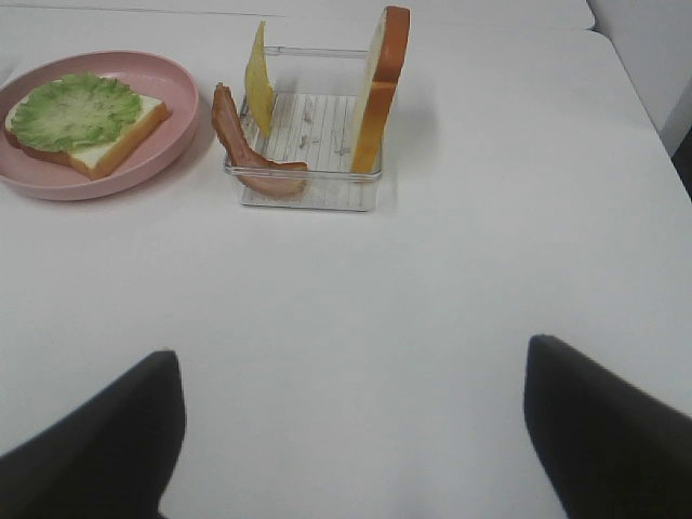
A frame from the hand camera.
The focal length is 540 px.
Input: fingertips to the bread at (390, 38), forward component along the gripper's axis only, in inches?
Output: 14 in from the fingertips.
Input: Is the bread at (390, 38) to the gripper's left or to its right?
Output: Right for the bread at (390, 38).
